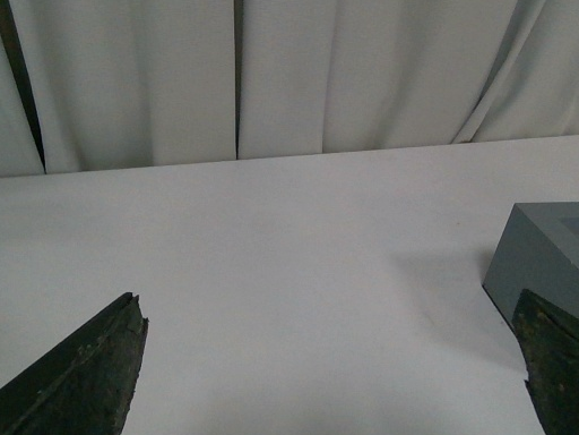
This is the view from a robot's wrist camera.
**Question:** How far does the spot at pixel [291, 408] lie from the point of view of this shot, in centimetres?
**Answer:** 28.4

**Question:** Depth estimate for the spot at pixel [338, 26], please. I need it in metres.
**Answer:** 0.471

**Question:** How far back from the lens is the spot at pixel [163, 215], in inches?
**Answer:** 17.9

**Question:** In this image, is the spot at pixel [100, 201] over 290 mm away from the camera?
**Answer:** Yep.

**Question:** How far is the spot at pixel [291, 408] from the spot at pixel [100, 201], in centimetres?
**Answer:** 30.7

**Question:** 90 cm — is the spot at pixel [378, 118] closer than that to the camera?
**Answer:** Yep.

